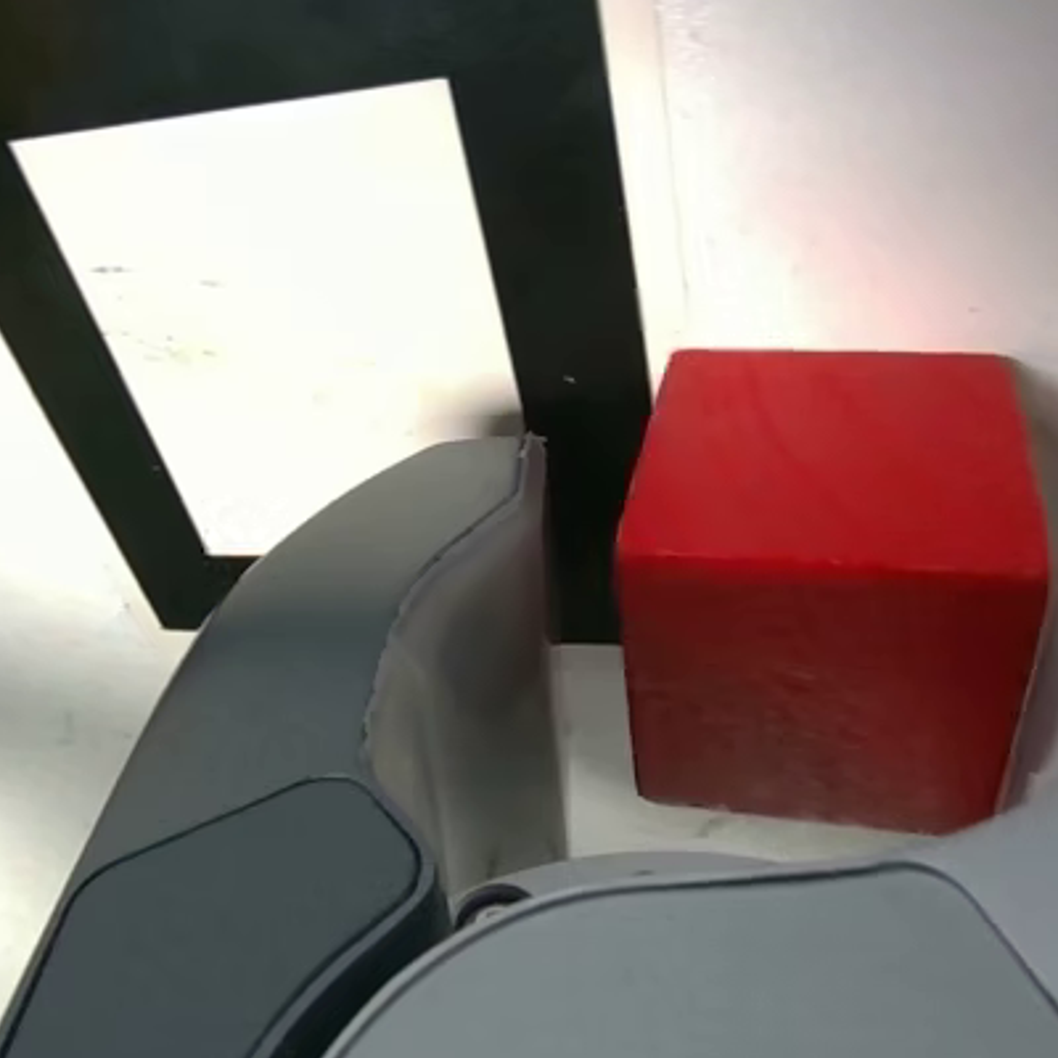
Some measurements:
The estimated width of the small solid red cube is 39 mm.
